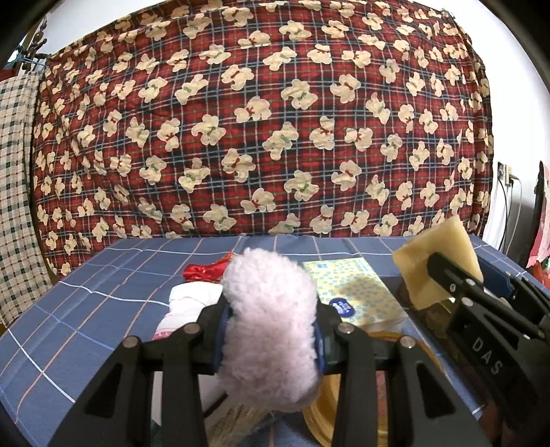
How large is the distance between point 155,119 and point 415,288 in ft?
1.795

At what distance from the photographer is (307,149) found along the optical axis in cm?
42.1

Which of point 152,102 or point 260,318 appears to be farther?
point 152,102

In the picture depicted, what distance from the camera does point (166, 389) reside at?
44 mm

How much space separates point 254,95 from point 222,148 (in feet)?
0.445

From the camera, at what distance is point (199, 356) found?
0.064m

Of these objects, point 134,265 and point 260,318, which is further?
point 134,265

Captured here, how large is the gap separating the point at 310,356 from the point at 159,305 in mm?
254

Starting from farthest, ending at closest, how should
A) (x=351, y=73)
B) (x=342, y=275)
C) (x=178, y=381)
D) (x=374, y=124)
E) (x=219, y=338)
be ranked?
(x=374, y=124) > (x=351, y=73) > (x=342, y=275) > (x=219, y=338) > (x=178, y=381)

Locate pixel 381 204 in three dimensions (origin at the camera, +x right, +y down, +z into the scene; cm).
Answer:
(29.0, -8.0, 48.2)

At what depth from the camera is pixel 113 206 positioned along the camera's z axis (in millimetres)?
488

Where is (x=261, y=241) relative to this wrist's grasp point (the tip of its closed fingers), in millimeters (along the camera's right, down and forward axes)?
(-16, -21, 341)

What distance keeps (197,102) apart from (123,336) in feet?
1.469

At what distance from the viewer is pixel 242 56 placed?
0.348 m

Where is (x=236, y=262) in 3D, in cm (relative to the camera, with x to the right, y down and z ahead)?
(-1.5, 1.3, 9.7)

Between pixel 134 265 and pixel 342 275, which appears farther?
pixel 134 265

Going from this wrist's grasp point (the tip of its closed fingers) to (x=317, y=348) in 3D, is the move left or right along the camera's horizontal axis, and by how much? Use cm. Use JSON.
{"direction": "right", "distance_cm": 1.9}

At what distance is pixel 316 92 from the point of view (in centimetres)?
36.7

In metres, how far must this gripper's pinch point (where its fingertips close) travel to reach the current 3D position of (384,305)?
0.128

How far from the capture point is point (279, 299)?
8.3 cm

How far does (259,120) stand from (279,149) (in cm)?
7.6

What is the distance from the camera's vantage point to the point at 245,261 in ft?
0.315

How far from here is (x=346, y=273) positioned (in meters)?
0.236

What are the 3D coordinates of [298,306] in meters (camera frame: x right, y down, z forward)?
(0.012, 0.029, 0.082)

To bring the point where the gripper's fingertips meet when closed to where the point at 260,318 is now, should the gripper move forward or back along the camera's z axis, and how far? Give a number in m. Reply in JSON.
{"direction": "back", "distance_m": 0.052}

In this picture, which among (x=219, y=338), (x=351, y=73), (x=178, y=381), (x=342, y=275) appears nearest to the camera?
(x=178, y=381)
